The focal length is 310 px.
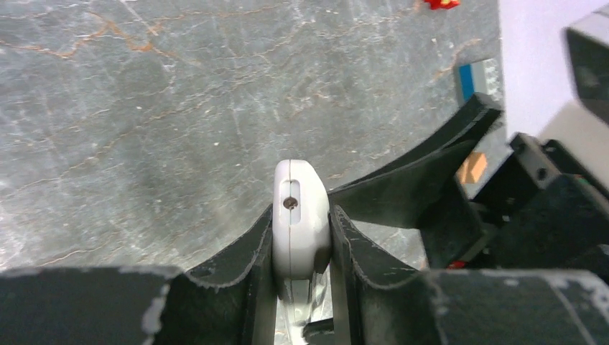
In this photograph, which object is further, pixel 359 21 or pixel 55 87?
pixel 359 21

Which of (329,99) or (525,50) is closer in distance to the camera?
(329,99)

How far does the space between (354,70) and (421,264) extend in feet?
0.941

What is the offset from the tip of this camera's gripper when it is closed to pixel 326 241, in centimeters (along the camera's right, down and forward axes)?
(0.8, 0.5, -3.9)

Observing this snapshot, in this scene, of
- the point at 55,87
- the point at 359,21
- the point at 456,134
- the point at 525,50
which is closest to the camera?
the point at 456,134

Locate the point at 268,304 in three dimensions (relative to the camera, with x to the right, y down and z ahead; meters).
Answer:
(-0.012, 0.038, 0.090)

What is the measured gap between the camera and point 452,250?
18.0 cm

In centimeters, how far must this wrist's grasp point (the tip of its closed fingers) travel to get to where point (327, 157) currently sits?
19.0

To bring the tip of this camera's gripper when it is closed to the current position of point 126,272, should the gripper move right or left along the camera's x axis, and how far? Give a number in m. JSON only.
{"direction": "left", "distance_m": 0.018}

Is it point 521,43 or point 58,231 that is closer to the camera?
point 58,231

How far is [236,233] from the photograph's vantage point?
0.896 feet

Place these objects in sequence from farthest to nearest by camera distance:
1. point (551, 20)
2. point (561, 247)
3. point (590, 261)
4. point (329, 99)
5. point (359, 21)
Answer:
point (551, 20) → point (359, 21) → point (329, 99) → point (561, 247) → point (590, 261)

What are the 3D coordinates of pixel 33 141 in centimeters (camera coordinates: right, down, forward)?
(-17.2, -1.9, 19.1)

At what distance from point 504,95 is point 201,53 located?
59.4cm

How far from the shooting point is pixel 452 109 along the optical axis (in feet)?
1.584

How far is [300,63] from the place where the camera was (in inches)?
12.23

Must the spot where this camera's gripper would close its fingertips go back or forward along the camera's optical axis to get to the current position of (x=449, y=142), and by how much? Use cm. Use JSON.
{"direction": "forward", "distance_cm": 2.5}

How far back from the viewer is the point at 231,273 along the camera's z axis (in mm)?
72

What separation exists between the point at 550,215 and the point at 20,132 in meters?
0.286

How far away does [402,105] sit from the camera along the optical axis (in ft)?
1.340

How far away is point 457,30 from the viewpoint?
0.488 metres

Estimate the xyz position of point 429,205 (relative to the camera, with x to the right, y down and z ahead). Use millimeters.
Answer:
(79, 21, 203)

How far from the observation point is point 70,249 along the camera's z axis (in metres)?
0.203

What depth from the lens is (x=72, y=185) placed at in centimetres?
20.3

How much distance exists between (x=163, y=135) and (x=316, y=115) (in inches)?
5.95

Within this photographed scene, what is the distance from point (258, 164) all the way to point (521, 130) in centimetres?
60.1

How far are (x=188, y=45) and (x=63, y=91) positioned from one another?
0.303 feet
